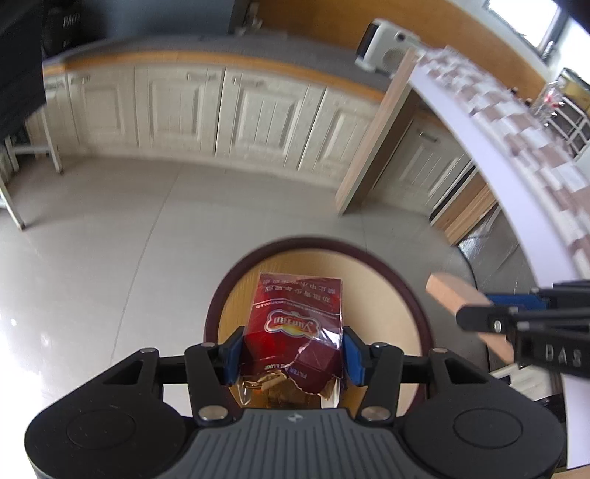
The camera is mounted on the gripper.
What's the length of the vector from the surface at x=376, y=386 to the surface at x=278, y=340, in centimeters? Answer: 6.2 centimeters
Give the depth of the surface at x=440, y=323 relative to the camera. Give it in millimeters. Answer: 952 millimeters
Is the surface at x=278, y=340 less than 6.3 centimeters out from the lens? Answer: no
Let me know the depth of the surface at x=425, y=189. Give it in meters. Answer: 1.129 meters
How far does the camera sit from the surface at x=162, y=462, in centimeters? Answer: 3.9 centimeters
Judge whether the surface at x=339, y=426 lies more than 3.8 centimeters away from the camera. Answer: yes
